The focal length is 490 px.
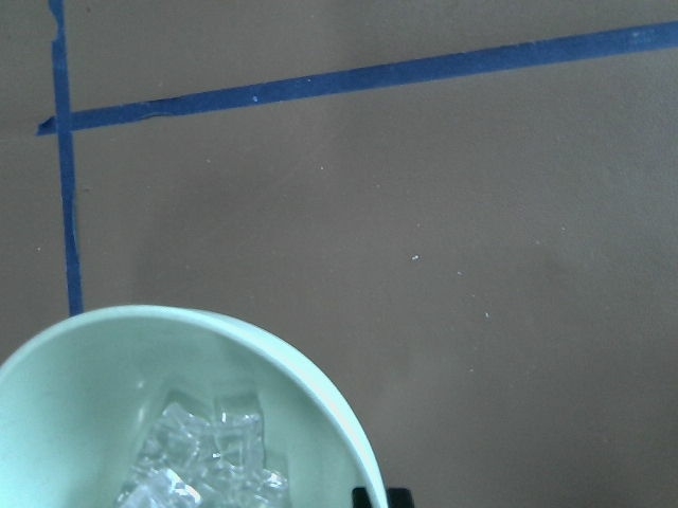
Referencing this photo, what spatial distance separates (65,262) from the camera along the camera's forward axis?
271 mm

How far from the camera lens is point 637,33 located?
19.5 cm

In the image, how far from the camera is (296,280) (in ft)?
0.777

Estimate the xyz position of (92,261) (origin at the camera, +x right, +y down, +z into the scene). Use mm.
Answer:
(-135, 5, 266)

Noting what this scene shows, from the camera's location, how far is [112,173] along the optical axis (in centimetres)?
26.0

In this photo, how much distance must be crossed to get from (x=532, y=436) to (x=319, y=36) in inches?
8.04

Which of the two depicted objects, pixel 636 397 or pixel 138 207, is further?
pixel 138 207

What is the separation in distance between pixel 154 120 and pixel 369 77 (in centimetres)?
11.3

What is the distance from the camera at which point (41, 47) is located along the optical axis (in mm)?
268

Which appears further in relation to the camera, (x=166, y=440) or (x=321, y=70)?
(x=321, y=70)

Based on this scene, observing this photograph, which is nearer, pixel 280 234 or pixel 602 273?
pixel 602 273

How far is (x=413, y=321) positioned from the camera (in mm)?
223

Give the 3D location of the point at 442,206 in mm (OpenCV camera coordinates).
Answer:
(45, -20, 218)

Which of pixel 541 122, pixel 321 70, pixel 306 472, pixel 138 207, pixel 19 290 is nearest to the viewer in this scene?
pixel 306 472

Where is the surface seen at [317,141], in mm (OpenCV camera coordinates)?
(-11, -52, 231)

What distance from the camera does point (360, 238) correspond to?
22.8 centimetres

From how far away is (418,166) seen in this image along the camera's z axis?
0.220 meters

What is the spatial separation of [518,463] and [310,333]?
0.109 m

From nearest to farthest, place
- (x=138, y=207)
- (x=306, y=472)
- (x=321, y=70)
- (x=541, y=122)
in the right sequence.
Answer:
(x=306, y=472) < (x=541, y=122) < (x=321, y=70) < (x=138, y=207)

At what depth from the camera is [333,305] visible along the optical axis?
23.3cm

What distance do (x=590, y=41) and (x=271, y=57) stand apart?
140mm

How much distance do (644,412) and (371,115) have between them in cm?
17.1

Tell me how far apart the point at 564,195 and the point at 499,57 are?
65mm
